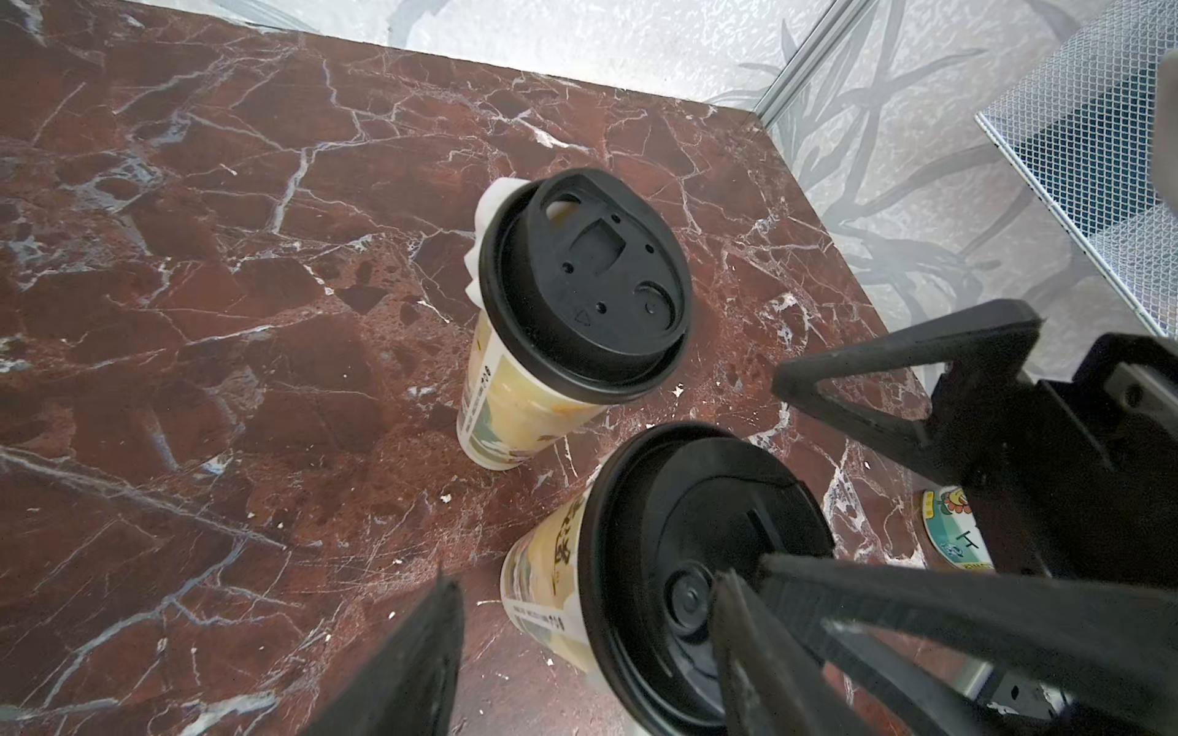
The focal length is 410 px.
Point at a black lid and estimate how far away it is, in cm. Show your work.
Pixel: (583, 264)
Endpoints: (521, 188), (654, 386)
Apparent span = sqrt((654 - 521)^2 + (386 - 188)^2) = 239 px
Real span ≈ 8.6 cm
Depth = focal length * real span / apparent span = 410 * 8.6 / 239 = 14.8 cm
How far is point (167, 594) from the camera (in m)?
0.201
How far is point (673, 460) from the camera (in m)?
0.126
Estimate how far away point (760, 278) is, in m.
0.513
